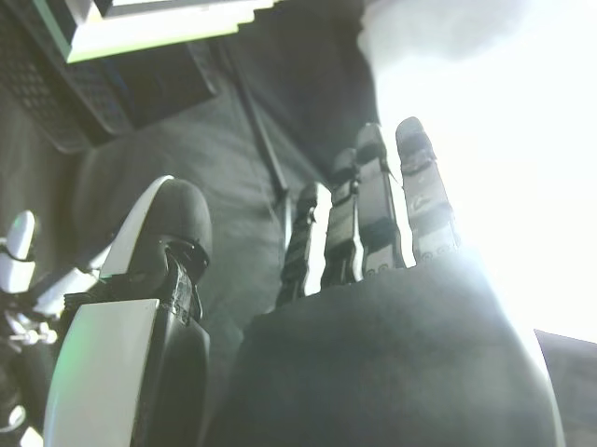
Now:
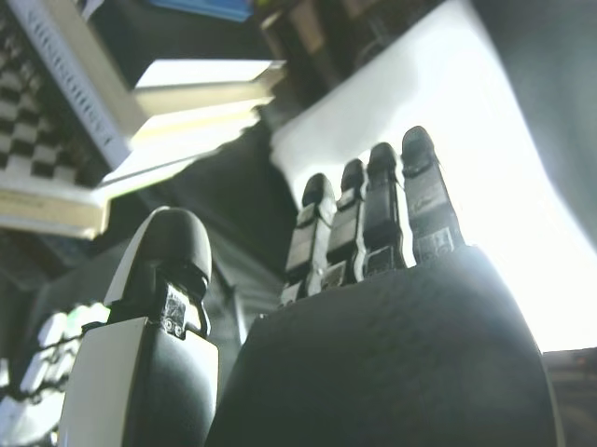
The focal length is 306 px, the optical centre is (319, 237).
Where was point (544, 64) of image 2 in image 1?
out of view
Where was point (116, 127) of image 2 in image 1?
out of view
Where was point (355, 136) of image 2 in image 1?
[488, 22]
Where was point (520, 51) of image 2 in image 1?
out of view
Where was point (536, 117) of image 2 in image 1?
out of view
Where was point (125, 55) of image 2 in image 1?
out of view
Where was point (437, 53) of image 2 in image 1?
out of view
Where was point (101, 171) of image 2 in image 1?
out of view
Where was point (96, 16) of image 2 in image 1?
out of view
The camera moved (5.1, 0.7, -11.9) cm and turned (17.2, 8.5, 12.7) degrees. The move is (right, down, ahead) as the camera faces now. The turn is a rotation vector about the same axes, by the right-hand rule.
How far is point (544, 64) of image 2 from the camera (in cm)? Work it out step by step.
Same point in image 1: out of view, so can't triangulate
Depth ≈ 56.4 cm
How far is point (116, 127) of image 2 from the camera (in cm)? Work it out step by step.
Same point in image 1: out of view, so can't triangulate
Depth ≈ 24.8 cm
